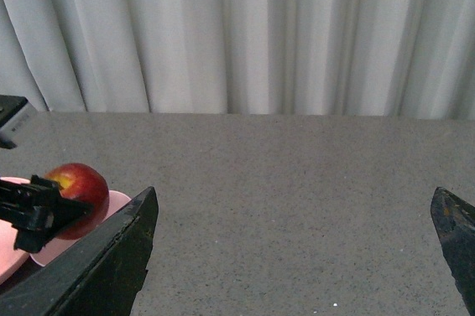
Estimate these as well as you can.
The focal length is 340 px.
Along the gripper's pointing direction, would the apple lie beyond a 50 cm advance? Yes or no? no
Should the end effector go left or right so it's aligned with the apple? left
